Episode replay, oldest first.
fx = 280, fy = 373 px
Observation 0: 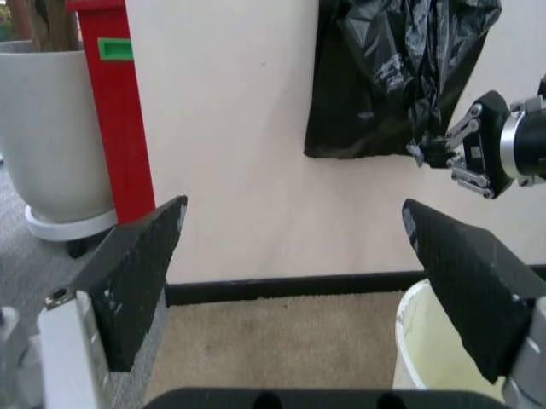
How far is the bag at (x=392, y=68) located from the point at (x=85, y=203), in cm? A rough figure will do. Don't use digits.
ninety-four centimetres

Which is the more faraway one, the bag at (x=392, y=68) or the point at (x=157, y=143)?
the point at (x=157, y=143)

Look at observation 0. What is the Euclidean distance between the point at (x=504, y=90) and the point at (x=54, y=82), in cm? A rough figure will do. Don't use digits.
one hundred sixteen centimetres

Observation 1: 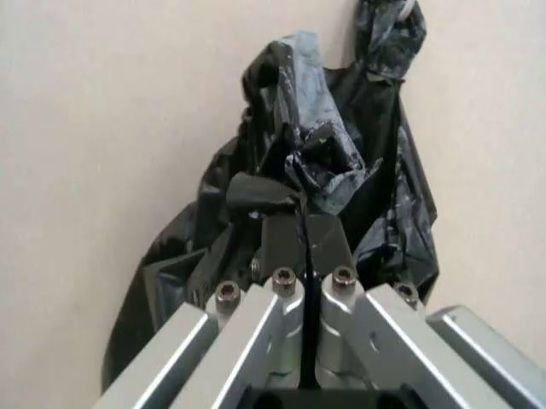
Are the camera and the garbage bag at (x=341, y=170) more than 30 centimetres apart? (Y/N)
N

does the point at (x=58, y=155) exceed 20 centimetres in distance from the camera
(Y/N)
Y

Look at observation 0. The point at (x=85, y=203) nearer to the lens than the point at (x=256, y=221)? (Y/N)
N

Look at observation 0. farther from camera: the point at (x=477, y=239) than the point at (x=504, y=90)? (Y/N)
N

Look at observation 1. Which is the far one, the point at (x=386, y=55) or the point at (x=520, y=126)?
the point at (x=520, y=126)

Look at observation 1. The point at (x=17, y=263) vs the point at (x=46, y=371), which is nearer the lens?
the point at (x=17, y=263)

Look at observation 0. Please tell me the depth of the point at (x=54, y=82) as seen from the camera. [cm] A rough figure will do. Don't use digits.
seventy-four centimetres

